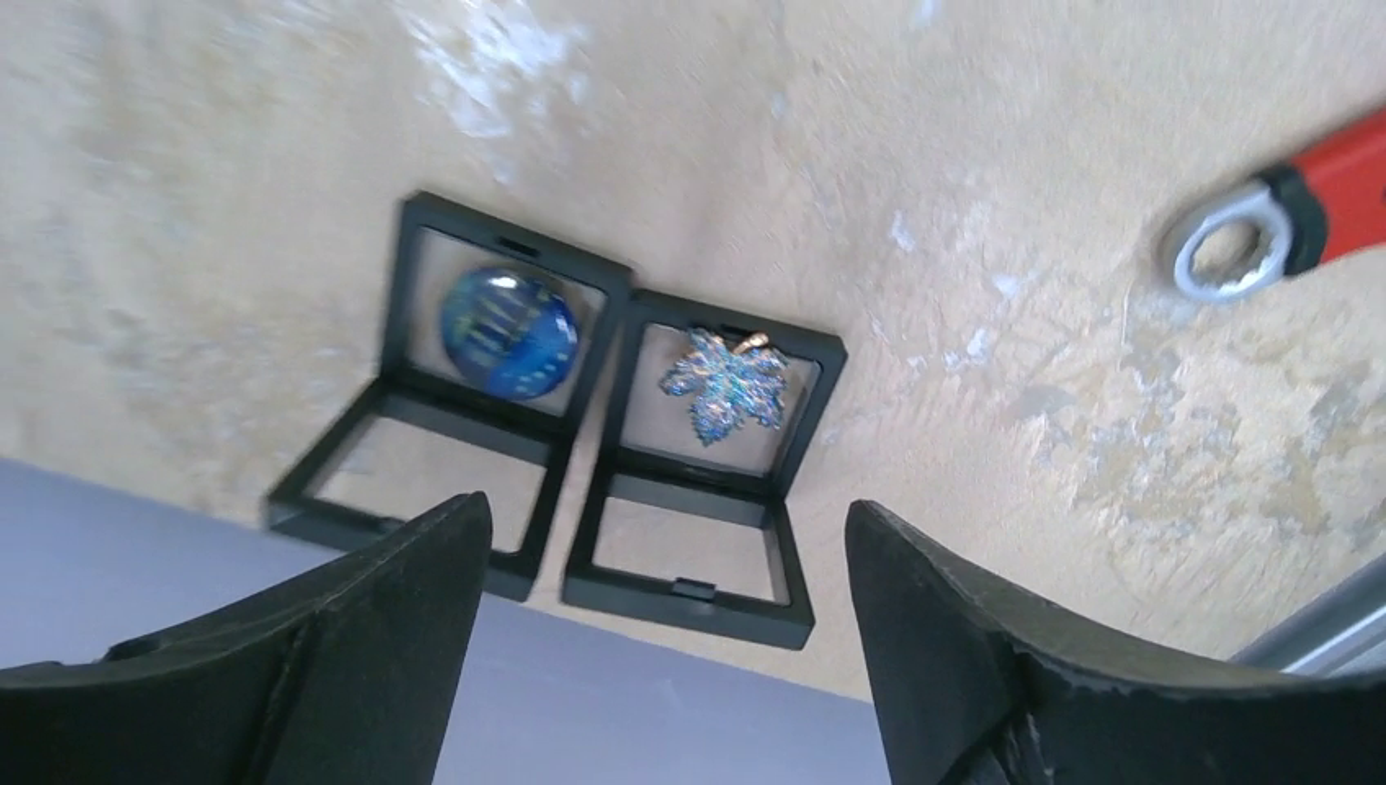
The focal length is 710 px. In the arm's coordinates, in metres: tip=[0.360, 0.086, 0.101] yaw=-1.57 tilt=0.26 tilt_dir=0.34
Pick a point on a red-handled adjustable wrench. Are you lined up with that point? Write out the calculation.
Red-handled adjustable wrench: pixel (1311, 203)
Where the gripper would land: (701, 323)
Gap right in the picture: about 0.157 m
Gap up in the picture: about 0.045 m
Picture right, in the arm's axes = (cos(yaw), sin(yaw)) = (cos(-1.57), sin(-1.57)) = (0.001, -1.000)
Picture up, in the arm's axes = (-sin(yaw), cos(yaw)) = (1.000, 0.001)
Move = gap right * picture right + gap up * picture up = 0.157 * (0.001, -1.000) + 0.045 * (1.000, 0.001) = (0.045, -0.157) m
Goal = tip + move = (0.360, 0.086) + (0.045, -0.157) = (0.405, -0.071) m
Distance to move = sqrt(0.045^2 + (-0.157)^2) = 0.163 m
Lined up (within 0.02 m)? 0.163 >= 0.02, so no
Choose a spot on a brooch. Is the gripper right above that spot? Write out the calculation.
Brooch: pixel (734, 376)
Where the gripper would land: (701, 323)
Gap right in the picture: about 0.011 m
Gap up in the picture: about -0.019 m
Picture right, in the arm's axes = (cos(yaw), sin(yaw)) = (cos(-1.57), sin(-1.57)) = (0.001, -1.000)
Picture up, in the arm's axes = (-sin(yaw), cos(yaw)) = (1.000, 0.001)
Move = gap right * picture right + gap up * picture up = 0.011 * (0.001, -1.000) + (-0.019) * (1.000, 0.001) = (-0.019, -0.011) m
Goal = tip + move = (0.360, 0.086) + (-0.019, -0.011) = (0.341, 0.075) m
Distance to move = sqrt((-0.019)^2 + (-0.011)^2) = 0.022 m
Lined up (within 0.02 m)? 0.022 >= 0.02, so no
